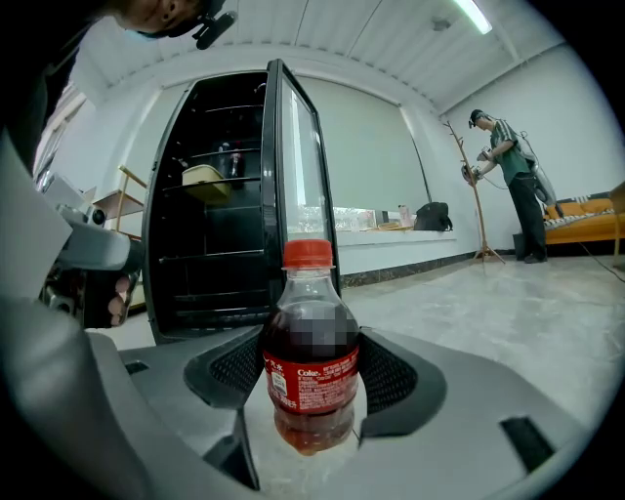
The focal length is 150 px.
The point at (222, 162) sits 56cm from the camera.
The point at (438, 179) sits 147cm from the camera.
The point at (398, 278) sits 107cm from the camera.
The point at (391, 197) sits 139cm from the camera.
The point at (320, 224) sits 63cm from the camera.
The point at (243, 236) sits 58cm from the camera.
